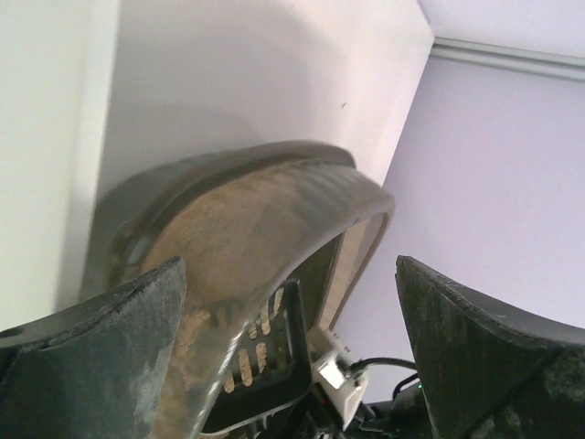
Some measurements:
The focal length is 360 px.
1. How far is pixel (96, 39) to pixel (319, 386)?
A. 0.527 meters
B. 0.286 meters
B
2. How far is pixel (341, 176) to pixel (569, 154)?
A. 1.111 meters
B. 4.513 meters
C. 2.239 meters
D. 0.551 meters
D
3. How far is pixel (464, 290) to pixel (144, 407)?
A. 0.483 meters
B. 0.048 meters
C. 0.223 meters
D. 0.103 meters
D
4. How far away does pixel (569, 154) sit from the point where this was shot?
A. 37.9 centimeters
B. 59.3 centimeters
B
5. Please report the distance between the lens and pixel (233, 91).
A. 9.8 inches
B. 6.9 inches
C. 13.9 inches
A
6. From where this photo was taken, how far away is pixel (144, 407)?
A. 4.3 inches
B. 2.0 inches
A
